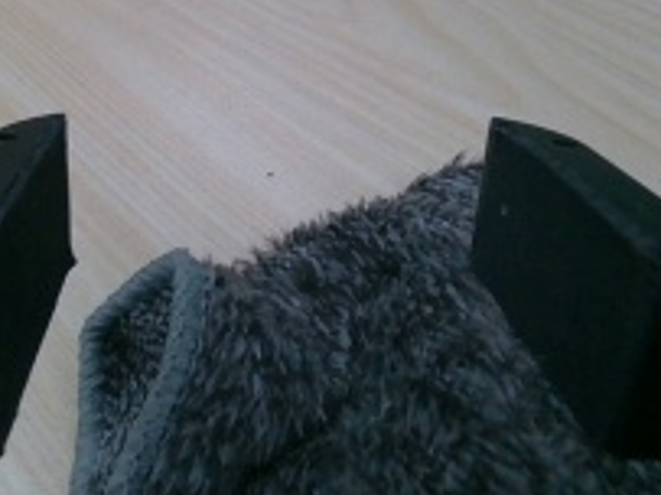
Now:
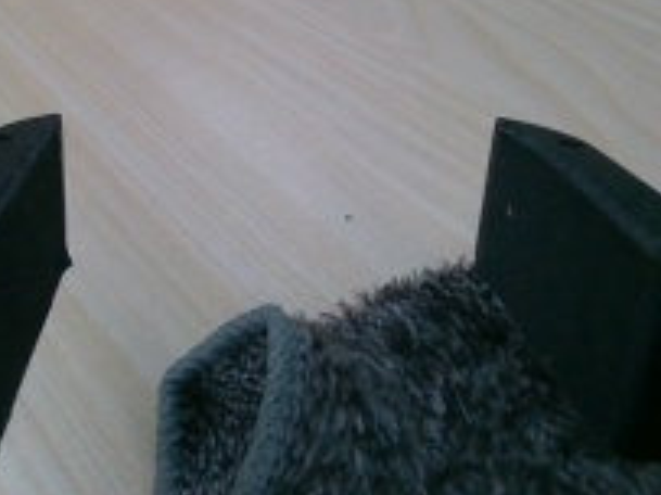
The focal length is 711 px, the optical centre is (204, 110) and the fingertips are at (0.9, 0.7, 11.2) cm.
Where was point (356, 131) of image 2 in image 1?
[280, 94]
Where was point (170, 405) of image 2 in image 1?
[91, 351]
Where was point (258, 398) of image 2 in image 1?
[166, 335]
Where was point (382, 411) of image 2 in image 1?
[285, 343]
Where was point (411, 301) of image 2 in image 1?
[317, 242]
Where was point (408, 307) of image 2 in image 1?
[314, 249]
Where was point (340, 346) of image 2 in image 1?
[244, 285]
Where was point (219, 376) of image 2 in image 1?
[136, 321]
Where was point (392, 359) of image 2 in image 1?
[300, 298]
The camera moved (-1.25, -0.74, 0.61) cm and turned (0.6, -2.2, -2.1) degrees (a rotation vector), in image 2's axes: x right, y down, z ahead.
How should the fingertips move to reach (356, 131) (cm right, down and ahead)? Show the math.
Same point in image 1: (280, 94)
Lens distortion: small
Without the rotation = (280, 94) rotated by (-0.6, 2.2, 2.1) degrees = (308, 105)
Disparity in x = 308 − 356 = -48 px
Pixels from centre = 308 − 204 = 104 px
Depth = (focal length × move right − pixels from centre × move ahead) ÷ disparity = (711 × (-1.25) − 104 × 0.61) ÷ (-48) = (-888.75 − 63.44) ÷ (-48) = -952.19 ÷ (-48) = 19.8 cm
Right of the camera = (x − centre x) × depth ÷ focal length = (356 − 204) × 19.8 ÷ 711 = 4.2 cm
Down from the camera = (y − centre y) × depth ÷ focal length = (131 − 110) × 19.8 ÷ 711 = 0.6 cm
Offset = (right, down, depth) − fingertips = (4.2, 0.6, 19.8) − (0.9, 0.7, 11.2) = (3.3, -0.1, 8.6) cm
Between the fingers? no
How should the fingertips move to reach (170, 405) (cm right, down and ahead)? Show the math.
Same point in image 1: (91, 351)
Lens distortion: small
Without the rotation = (91, 351) rotated by (-0.6, 2.2, 2.1) degrees = (110, 354)
Disparity in x = 110 − 170 = -60 px
Pixels from centre = 110 − 204 = -94 px
Depth = (focal length × move right − pixels from centre × move ahead) ÷ disparity = (711 × (-1.25) − (-94) × 0.61) ÷ (-60) = (-888.75 − (-57.34)) ÷ (-60) = -831.41 ÷ (-60) = 13.9 cm
Right of the camera = (x − centre x) × depth ÷ focal length = (170 − 204) × 13.9 ÷ 711 = -0.7 cm
Down from the camera = (y − centre y) × depth ÷ focal length = (405 − 110) × 13.9 ÷ 711 = 5.8 cm
Offset = (right, down, depth) − fingertips = (-0.7, 5.8, 13.9) − (0.9, 0.7, 11.2) = (-1.6, 5.1, 2.7) cm
Between the fingers? no
